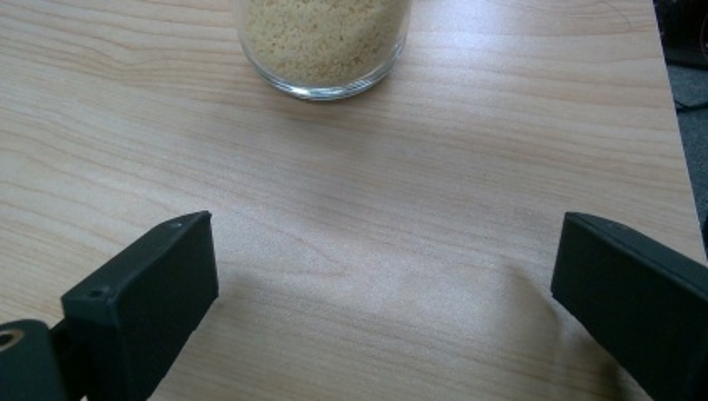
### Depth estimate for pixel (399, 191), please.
0.116 m

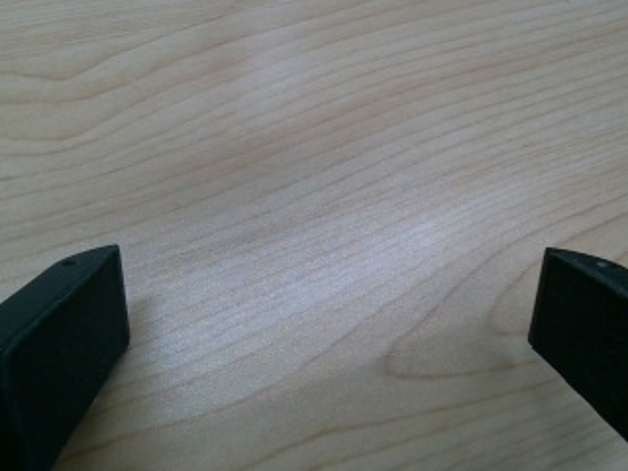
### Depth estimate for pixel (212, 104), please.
0.130 m

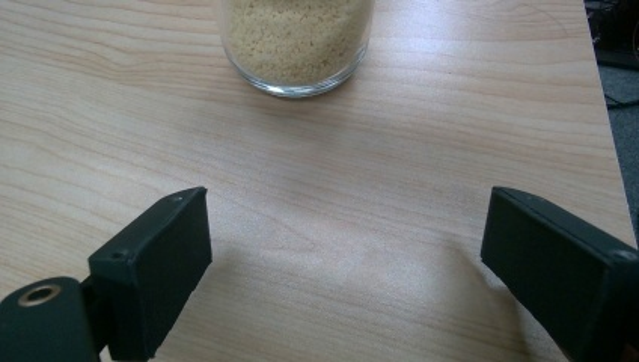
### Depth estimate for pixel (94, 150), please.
0.125 m

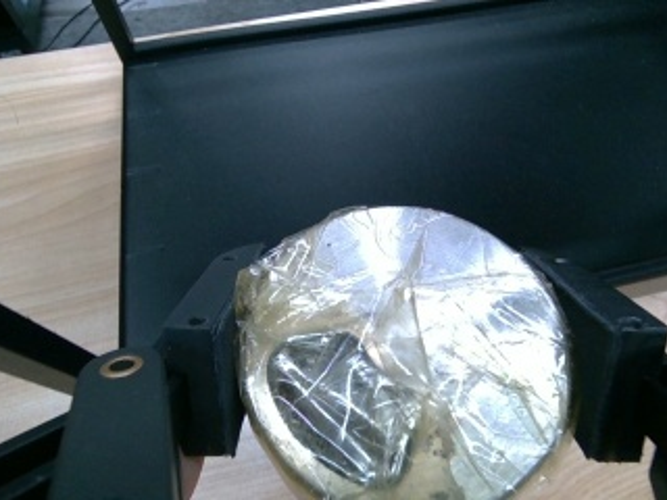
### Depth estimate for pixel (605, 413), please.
0.072 m

